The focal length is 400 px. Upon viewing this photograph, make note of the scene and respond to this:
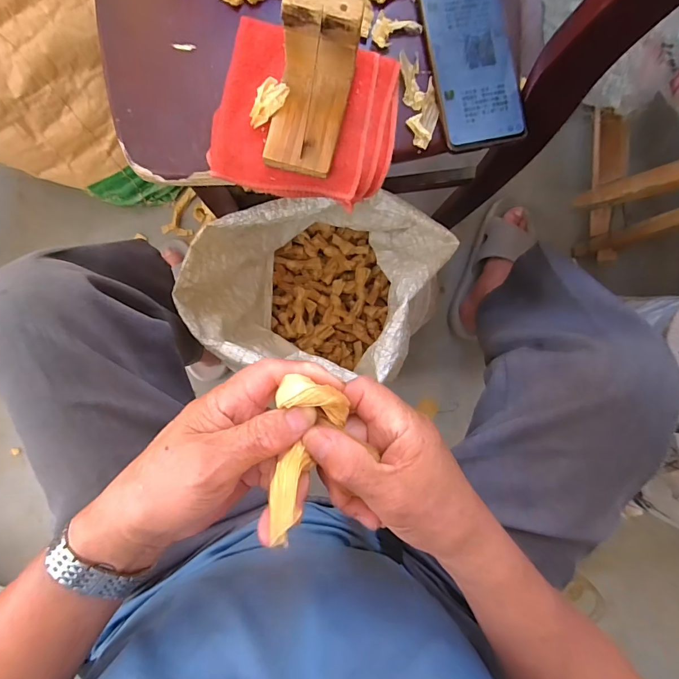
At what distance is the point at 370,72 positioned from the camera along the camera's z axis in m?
0.375

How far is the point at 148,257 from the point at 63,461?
1.127 ft

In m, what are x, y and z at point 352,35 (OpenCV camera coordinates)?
(0.009, -0.234, 0.311)

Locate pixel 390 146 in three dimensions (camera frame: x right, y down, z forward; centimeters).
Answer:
(4.7, -18.2, 38.2)

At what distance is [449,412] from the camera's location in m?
0.812

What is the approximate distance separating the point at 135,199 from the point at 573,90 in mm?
743

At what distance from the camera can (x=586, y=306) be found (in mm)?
472

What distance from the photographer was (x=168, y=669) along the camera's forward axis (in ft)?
0.790

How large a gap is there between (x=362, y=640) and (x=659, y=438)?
0.293 metres

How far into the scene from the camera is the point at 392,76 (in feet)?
1.233

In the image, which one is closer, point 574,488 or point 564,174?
point 574,488

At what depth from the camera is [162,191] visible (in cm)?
78.6

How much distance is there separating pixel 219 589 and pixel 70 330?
0.242m

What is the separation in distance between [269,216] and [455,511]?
409mm

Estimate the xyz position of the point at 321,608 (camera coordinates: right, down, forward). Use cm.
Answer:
(-1.3, 18.4, 27.5)

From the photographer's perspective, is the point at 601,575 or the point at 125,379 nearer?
the point at 125,379

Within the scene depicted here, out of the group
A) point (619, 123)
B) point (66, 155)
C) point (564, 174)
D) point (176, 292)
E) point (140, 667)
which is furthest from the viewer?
point (564, 174)

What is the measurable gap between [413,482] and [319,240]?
1.753 ft

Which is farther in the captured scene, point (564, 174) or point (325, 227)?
point (564, 174)

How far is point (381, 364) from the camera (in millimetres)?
476

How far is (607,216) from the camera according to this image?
74.7cm

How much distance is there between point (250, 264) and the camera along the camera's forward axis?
643 mm

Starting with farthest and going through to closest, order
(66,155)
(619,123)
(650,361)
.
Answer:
(66,155) → (619,123) → (650,361)
